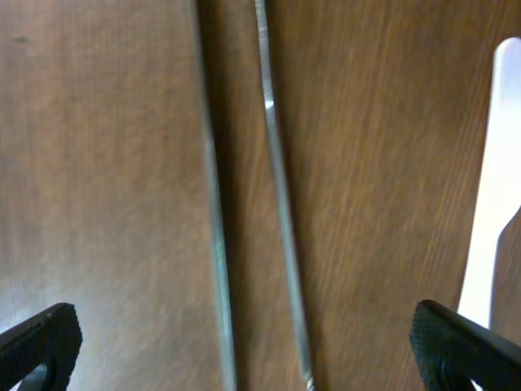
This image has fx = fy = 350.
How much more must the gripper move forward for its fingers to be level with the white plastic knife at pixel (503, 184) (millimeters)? 73 mm.
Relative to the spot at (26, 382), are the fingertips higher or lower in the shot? Higher.
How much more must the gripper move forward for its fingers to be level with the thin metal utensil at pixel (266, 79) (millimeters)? 64 mm.
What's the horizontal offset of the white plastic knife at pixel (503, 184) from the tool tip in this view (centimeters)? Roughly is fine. Right by 12 cm.
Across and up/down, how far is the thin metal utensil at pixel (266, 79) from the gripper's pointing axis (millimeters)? Right by 8 mm; up by 54 mm.
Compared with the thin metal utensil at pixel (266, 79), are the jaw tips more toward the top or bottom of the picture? Bottom.
